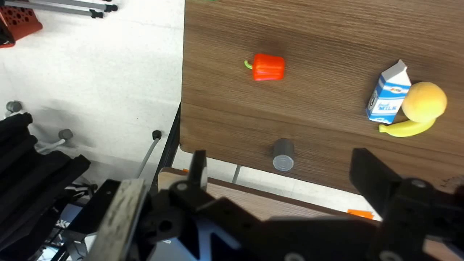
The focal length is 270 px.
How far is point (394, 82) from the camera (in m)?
0.424
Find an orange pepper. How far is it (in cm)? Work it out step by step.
Position in the image: (268, 67)
Endpoints: (264, 54), (264, 80)
Span in pixels = 80 - 54 = 26 px
Physical span ~ 4.5 cm
Depth = focal length * physical span / span in pixels = 270 * 4.5 / 26 = 46.7 cm
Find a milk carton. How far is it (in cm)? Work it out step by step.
Position in the image: (393, 84)
Endpoints: (375, 121), (404, 63)
Span in pixels = sqrt((404 - 375)**2 + (121 - 63)**2) = 65 px
Physical span ~ 10.4 cm
Depth = focal length * physical span / span in pixels = 270 * 10.4 / 65 = 43.2 cm
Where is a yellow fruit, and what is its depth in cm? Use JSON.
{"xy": [424, 102], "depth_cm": 42.2}
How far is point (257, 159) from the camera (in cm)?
66.4
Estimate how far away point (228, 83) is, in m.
0.567
